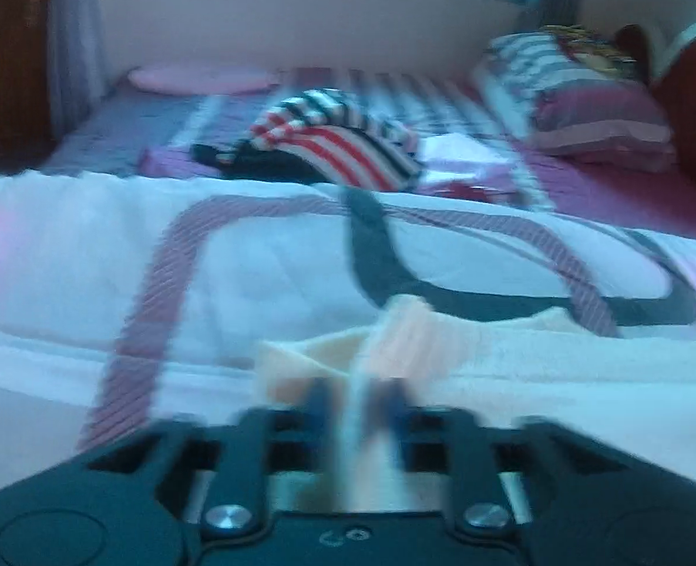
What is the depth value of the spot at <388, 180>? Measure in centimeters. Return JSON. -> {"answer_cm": 67.5}
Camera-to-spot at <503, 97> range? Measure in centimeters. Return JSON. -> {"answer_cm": 124.3}
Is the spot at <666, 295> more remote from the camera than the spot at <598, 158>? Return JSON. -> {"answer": false}
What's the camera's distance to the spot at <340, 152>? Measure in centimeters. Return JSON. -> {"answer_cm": 65.7}
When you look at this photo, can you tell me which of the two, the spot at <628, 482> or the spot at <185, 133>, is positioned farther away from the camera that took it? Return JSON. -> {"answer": "spot at <185, 133>"}
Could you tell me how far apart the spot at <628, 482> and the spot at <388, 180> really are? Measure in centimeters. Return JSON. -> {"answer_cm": 64.5}
